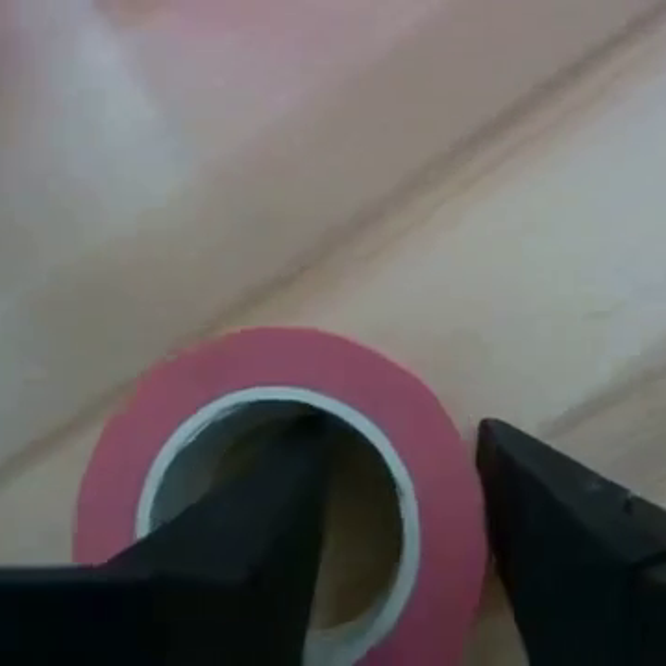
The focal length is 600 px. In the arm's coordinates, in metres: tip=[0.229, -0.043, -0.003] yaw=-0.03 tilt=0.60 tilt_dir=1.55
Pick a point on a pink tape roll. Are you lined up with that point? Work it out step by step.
Pink tape roll: at (280, 359)
Spot straight below the gripper: (404, 443)
Gap right in the picture ≈ -0.021 m
Gap up in the picture ≈ 0.012 m
Picture right, in the arm's axes = (cos(yaw), sin(yaw)) = (cos(-0.03), sin(-0.03)) = (1.000, -0.030)
Picture up, in the arm's axes = (-sin(yaw), cos(yaw)) = (0.030, 1.000)
Move = gap right × picture right + gap up × picture up = -0.021 × (1.000, -0.030) + 0.012 × (0.030, 1.000) = (-0.021, 0.013) m
Goal = tip + move = (0.229, -0.043) + (-0.021, 0.013) = (0.208, -0.030) m
Distance to move = √((-0.021)² + 0.013²) = 0.025 m
Lined up (within 0.02 m)? 0.025 ≥ 0.02, so no
